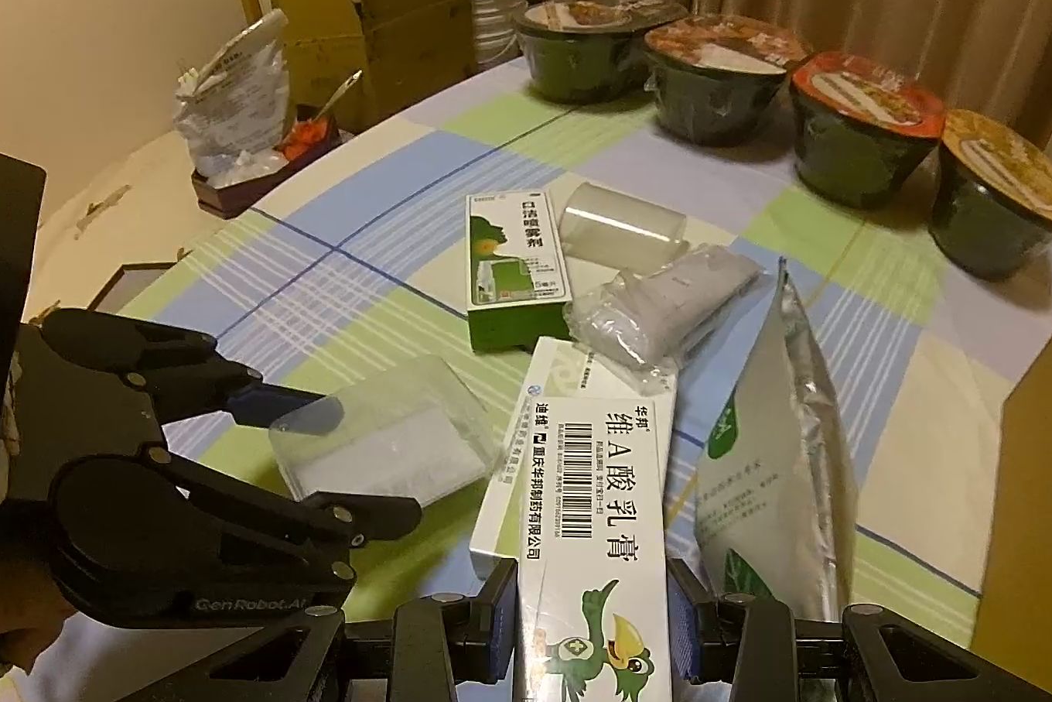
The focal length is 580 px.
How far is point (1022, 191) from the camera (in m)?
0.317
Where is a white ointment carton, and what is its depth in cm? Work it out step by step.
Location: (594, 518)
Edge pixels: (517, 564), (664, 564)
Size in pixels = 664 − 517 = 147 px
True size ≈ 3.4 cm
Distance from the camera = focal length × true size / size in pixels = 580 × 3.4 / 147 = 13.4 cm
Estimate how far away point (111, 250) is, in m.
0.824
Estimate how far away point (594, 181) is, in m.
0.416
